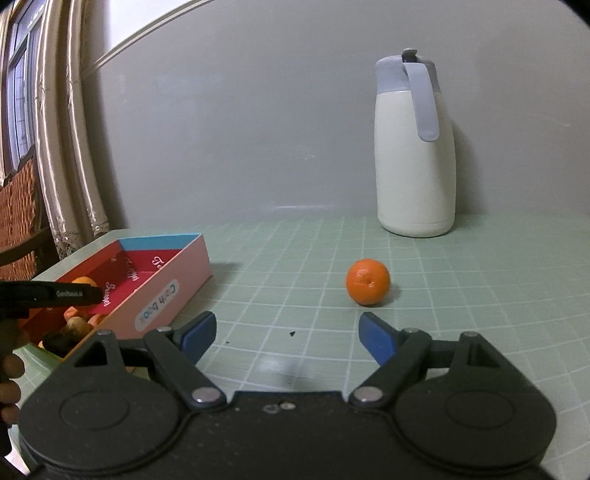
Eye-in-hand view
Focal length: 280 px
between the white thermos jug at x=415, y=145 and the orange at x=367, y=277, the smaller one irl is the orange.
The answer for where the white thermos jug at x=415, y=145 is vertically in the image relative to the orange at x=367, y=277 is up.
Pushing the orange at x=367, y=277 to the box at x=140, y=274 moves it, in depth from the camera, farther
In this photo, the way the box at x=140, y=274 must go, left or right, to reach the white thermos jug at x=415, y=145 is right.
The orange at x=367, y=277, as compared with the box at x=140, y=274, is found further to the right in the image.
The vertical direction in the picture that takes the white thermos jug at x=415, y=145 to the box at x=140, y=274 is down.
